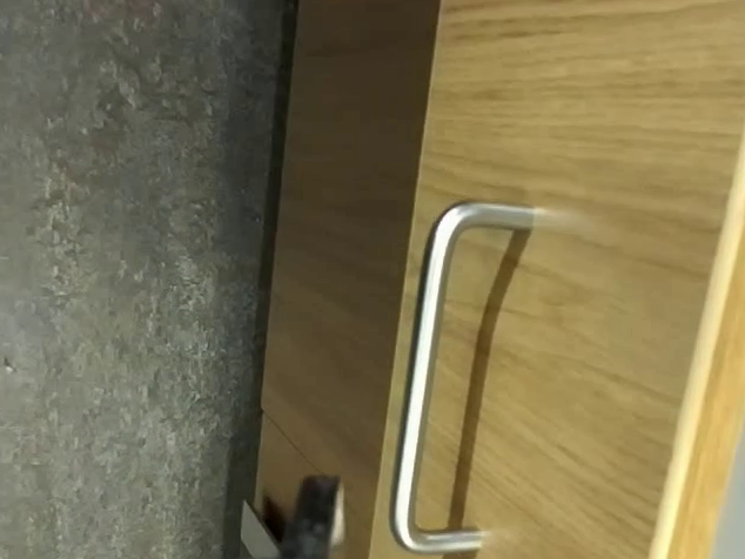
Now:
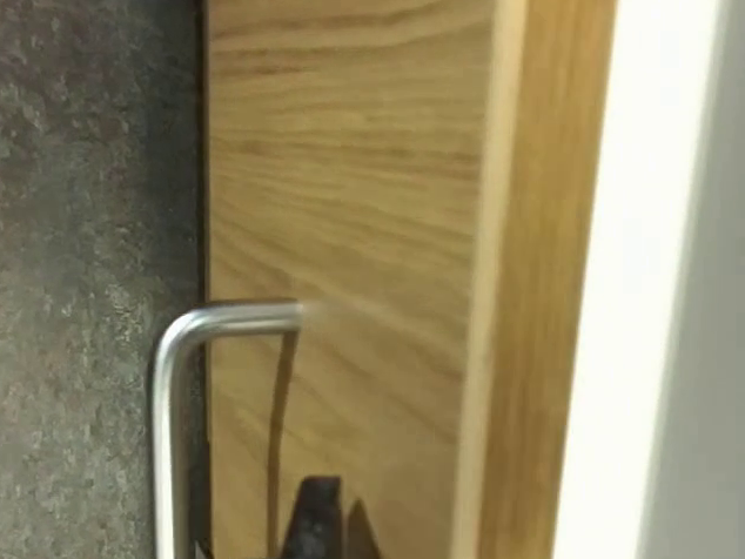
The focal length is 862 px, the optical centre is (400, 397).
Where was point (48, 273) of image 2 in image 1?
[126, 239]
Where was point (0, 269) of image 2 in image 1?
[82, 232]
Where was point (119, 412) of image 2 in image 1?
[175, 377]
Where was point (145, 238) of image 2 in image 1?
[216, 215]
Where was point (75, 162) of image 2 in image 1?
[161, 138]
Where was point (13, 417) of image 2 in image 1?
[79, 372]
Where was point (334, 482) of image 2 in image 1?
on the gripper
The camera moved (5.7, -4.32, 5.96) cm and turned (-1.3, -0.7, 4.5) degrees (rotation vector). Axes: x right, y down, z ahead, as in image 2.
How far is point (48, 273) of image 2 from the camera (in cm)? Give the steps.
Same point in image 1: (126, 239)
Lens distortion: small
Without the rotation = (126, 239) rotated by (1.3, 0.7, -4.5) degrees = (124, 241)
Disparity in x = 124 - 48 = 76 px
Pixels from centre = 124 - 400 = -276 px
Depth = (focal length × move right - pixels from centre × move ahead) / disparity = (862 × 5.7 - (-276) × 5.96) / 76 = (4913.4 - (-1644.96)) / 76 = 6558.36 / 76 = 86.3 cm
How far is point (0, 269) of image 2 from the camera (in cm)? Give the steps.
Same point in image 1: (82, 232)
Lens distortion: small
Without the rotation = (82, 232) rotated by (1.3, 0.7, -4.5) degrees = (80, 238)
Disparity in x = 80 - 0 = 80 px
Pixels from centre = 80 - 400 = -320 px
Depth = (focal length × move right - pixels from centre × move ahead) / disparity = (862 × 5.7 - (-320) × 5.96) / 80 = (4913.4 - (-1907.2)) / 80 = 6820.6 / 80 = 85.3 cm
